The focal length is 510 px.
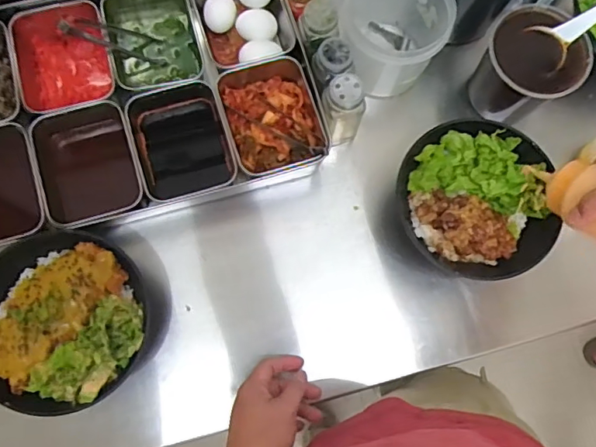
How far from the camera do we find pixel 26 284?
53.0 cm

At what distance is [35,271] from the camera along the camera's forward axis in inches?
21.26

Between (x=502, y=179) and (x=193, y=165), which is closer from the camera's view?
(x=502, y=179)

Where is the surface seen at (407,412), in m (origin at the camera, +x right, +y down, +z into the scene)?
(0.112, 0.194, 0.519)

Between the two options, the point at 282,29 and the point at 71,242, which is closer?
the point at 71,242

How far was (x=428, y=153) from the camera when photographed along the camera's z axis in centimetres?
58.6

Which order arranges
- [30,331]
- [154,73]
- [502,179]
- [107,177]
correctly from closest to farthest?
[30,331] < [502,179] < [154,73] < [107,177]

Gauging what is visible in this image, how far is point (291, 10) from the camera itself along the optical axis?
0.611m

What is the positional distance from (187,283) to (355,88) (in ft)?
3.034

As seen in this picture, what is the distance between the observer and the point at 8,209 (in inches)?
25.12

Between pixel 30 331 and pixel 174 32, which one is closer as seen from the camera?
pixel 30 331

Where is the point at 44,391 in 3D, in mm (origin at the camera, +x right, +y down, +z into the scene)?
(-249, 166, 498)

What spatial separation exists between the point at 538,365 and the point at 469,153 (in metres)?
1.012

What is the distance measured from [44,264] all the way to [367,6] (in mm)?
505

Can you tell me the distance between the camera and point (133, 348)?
51.0cm

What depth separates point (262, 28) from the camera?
64.8 centimetres

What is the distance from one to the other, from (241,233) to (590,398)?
101.7 centimetres

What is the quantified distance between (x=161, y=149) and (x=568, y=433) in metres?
1.280

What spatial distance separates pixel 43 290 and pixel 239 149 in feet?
0.855

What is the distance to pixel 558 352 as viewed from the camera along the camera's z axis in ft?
4.501

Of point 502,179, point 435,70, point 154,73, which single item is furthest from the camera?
point 435,70

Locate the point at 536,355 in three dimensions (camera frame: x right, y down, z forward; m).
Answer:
(0.641, 0.356, 1.368)

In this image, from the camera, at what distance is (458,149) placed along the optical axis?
1.910 ft
